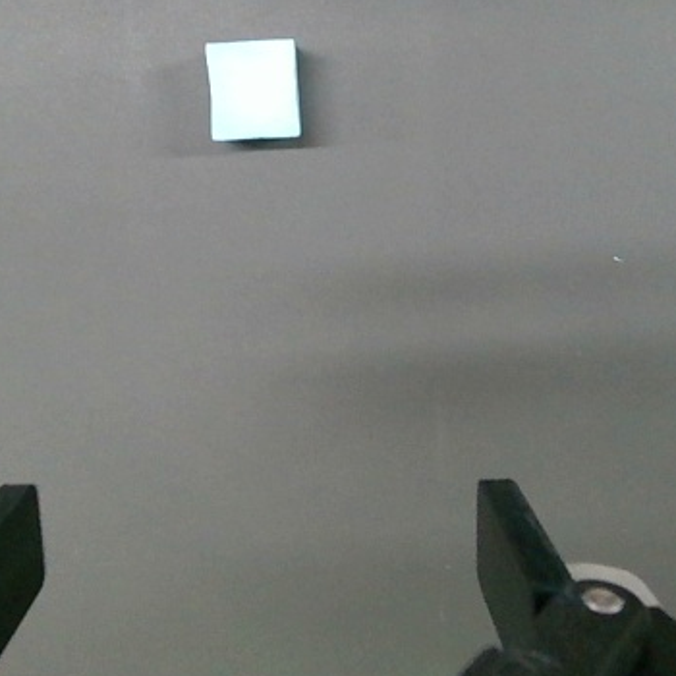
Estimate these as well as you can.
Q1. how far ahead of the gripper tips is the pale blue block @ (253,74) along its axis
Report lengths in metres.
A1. Approx. 0.331 metres

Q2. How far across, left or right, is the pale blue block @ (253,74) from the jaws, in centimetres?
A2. Left by 2.6 centimetres

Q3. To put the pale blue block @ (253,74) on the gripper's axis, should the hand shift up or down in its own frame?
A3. Up

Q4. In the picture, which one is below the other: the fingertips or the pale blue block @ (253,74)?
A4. The fingertips

